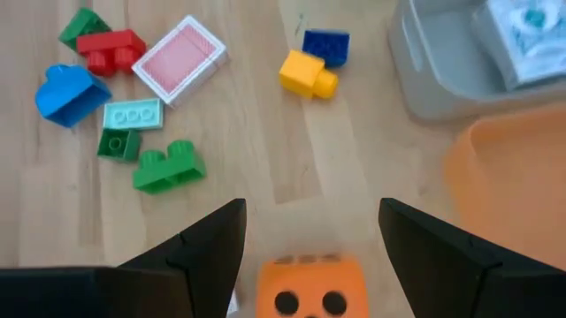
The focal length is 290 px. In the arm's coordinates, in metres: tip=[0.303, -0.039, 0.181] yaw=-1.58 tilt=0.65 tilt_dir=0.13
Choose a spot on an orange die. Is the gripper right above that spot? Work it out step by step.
Orange die: pixel (311, 286)
Going straight down, the gripper lands at: (314, 230)
Error right in the image ≈ -0.002 m
Error up in the image ≈ -0.041 m
Image right, in the arm's axes = (cos(yaw), sin(yaw)) = (cos(-1.58), sin(-1.58)) = (-0.009, -1.000)
Image up, in the arm's axes = (-sin(yaw), cos(yaw)) = (1.000, -0.009)
Move = error right · image right + error up · image up = -0.002 · (-0.009, -1.000) + (-0.041) · (1.000, -0.009) = (-0.041, 0.002) m
Goal = tip + move = (0.303, -0.039) + (-0.041, 0.002) = (0.262, -0.037) m
Length of the move = √((-0.041)² + 0.002²) = 0.041 m
Lined up (within 0.02 m)? 0.041 ≥ 0.02, so no
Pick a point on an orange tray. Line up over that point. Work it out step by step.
Orange tray: pixel (506, 157)
Going straight down, the gripper lands at: (314, 230)
Error right in the image ≈ 0.191 m
Error up in the image ≈ 0.070 m
Image right, in the arm's axes = (cos(yaw), sin(yaw)) = (cos(-1.58), sin(-1.58)) = (-0.009, -1.000)
Image up, in the arm's axes = (-sin(yaw), cos(yaw)) = (1.000, -0.009)
Move = error right · image right + error up · image up = 0.191 · (-0.009, -1.000) + 0.070 · (1.000, -0.009) = (0.068, -0.192) m
Goal = tip + move = (0.303, -0.039) + (0.068, -0.192) = (0.371, -0.231) m
Length of the move = √(0.068² + (-0.192)²) = 0.204 m
Lined up already (within 0.02 m)? 0.204 ≥ 0.02, so no
